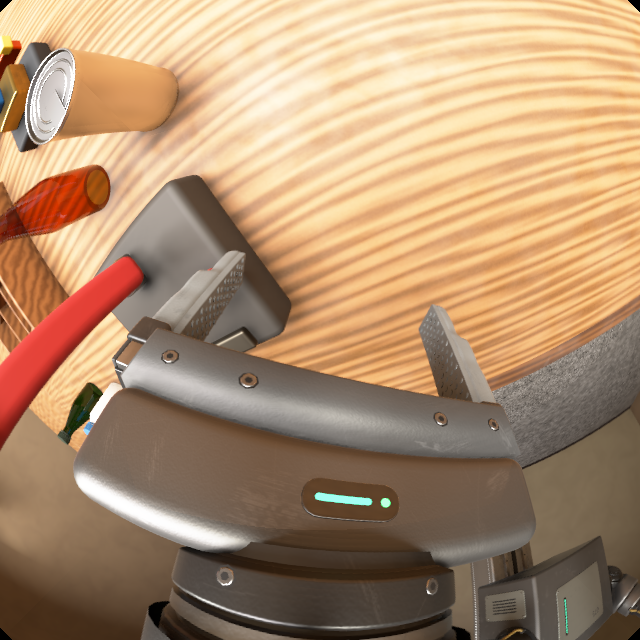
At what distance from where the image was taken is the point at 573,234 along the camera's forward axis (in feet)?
0.564

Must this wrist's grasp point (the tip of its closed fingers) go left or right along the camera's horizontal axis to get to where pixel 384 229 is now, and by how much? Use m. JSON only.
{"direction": "right", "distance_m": 0.041}

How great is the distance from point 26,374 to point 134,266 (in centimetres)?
10.5

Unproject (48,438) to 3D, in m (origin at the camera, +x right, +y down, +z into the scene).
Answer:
(-2.827, 1.234, 1.542)

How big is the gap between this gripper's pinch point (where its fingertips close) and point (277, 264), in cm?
9.6

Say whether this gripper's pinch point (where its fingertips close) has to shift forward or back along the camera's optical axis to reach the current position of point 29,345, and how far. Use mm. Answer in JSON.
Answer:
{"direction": "back", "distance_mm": 78}

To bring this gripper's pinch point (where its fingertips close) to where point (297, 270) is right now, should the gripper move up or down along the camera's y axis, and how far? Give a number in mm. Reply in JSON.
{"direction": "up", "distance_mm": 27}

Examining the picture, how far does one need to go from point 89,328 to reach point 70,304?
0.060ft

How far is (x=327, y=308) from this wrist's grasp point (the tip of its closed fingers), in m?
0.099

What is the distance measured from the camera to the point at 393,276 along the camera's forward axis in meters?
0.225

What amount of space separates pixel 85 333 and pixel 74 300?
20 mm

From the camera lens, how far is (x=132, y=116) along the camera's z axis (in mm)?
115

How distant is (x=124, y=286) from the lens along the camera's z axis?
5.56 inches

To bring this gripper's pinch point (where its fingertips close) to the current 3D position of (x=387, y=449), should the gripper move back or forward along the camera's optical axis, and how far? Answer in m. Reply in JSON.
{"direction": "back", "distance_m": 0.098}

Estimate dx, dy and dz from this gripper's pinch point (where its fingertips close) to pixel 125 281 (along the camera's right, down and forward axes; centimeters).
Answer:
(-13.8, -0.9, -0.9)

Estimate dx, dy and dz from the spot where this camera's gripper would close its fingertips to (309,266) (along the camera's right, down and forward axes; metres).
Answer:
(-0.019, -0.030, 0.076)

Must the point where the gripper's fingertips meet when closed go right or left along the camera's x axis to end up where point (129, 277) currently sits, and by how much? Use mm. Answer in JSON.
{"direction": "left", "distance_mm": 138}

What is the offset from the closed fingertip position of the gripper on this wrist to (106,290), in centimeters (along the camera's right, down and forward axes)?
(-14.1, -0.2, -2.5)

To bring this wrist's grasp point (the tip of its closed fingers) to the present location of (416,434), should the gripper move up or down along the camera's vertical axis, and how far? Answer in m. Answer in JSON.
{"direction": "down", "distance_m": 0.044}

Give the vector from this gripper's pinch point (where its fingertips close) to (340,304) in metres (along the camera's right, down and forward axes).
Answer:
(0.009, 0.002, 0.095)
